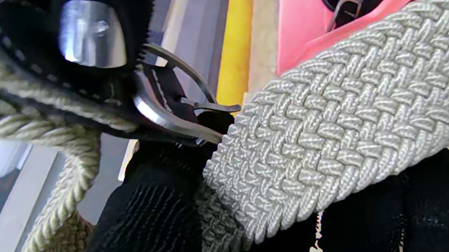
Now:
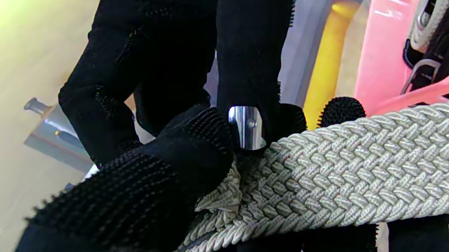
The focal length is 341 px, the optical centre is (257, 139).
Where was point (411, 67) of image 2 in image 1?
[331, 8]
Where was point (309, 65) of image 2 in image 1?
[221, 20]
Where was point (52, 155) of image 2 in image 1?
out of view
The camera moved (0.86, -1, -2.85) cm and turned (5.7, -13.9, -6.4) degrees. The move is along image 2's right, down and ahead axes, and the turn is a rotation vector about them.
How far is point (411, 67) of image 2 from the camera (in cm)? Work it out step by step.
In image 1: (331, 8)
Lens distortion: small
Without the rotation = (331, 8) rotated by (-5.7, 13.9, 6.4) degrees = (434, 50)
Disparity in x = 434 - 411 = 23 px
Pixels from centre = 434 - 257 = 177 px
Depth = (focal length * move right - pixels from centre * move ahead) / disparity = (341 * 0.86 - 177 * (-2.85)) / 23 = (293.26 - (-504.45)) / 23 = 797.71 / 23 = 34.7 cm
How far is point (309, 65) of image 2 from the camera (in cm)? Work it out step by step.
In image 1: (221, 20)
Lens distortion: small
Without the rotation = (221, 20) rotated by (-5.7, 13.9, 6.4) degrees = (315, 58)
Disparity in y = 58 - 65 = -7 px, too small to triangulate
Depth ~ 73.9 cm
